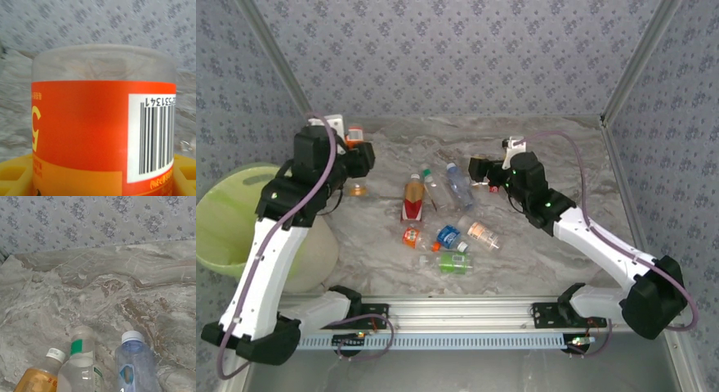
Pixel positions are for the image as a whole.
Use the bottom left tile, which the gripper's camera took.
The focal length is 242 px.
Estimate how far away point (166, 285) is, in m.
0.46
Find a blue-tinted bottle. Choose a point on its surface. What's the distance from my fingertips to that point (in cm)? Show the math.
Where the fingertips would meet: at (115, 379), depth ≈ 9.3 cm
Blue-tinted bottle: at (136, 380), depth ≈ 34.2 cm
Forward = object depth - fingertip depth = 34.2 - 9.3 = 24.9 cm
Right of the fingertips ≈ 3.3 cm
Down from the fingertips ≈ 9.5 cm
Distance = sqrt(forward^2 + right^2 + down^2) = sqrt(24.9^2 + 3.3^2 + 9.5^2) = 26.9 cm
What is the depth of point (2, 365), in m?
0.48
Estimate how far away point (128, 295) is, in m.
0.48
